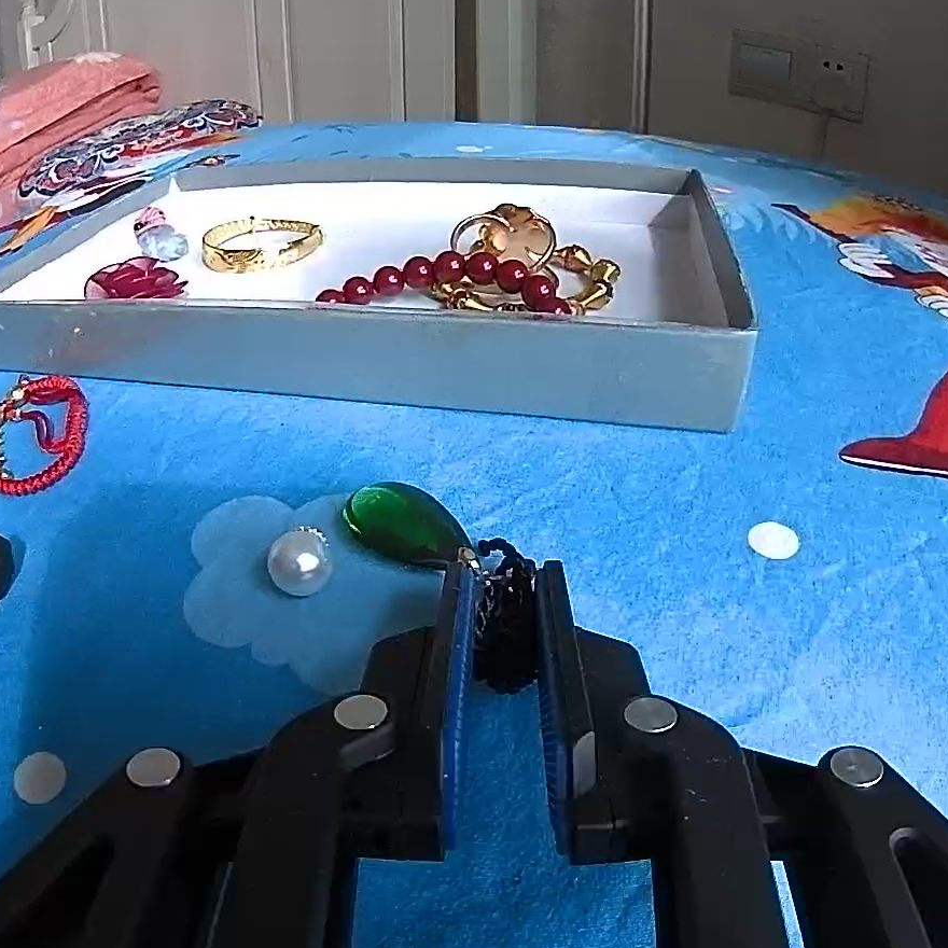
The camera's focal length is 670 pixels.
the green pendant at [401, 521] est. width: 1.8 cm.
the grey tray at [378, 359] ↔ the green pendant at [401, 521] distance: 5.5 cm.
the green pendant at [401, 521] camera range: 14.4 cm.
